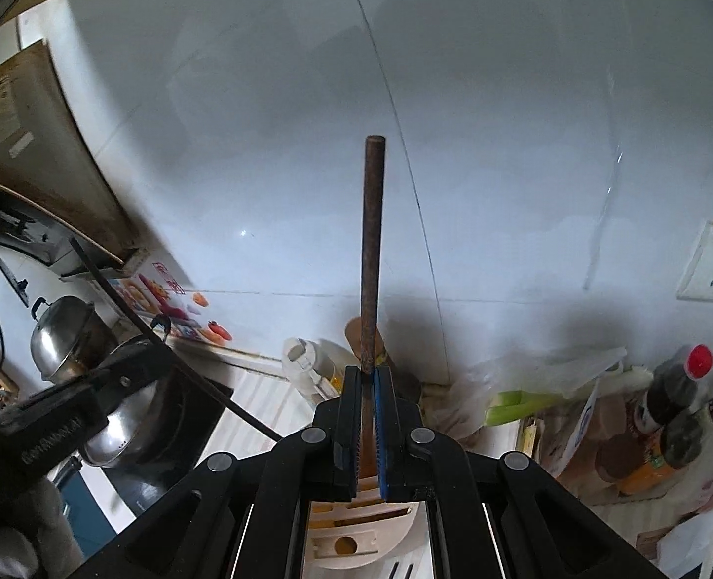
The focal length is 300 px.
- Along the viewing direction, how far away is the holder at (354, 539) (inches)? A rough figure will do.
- ~7 inches
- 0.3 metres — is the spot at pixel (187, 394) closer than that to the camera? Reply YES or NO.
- NO
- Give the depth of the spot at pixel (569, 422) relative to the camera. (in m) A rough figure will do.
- ~0.23 metres
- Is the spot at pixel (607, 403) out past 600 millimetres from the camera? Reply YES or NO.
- NO
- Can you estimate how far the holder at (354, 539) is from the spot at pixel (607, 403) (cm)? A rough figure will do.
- ~31 centimetres
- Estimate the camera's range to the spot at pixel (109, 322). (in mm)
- ~911 millimetres
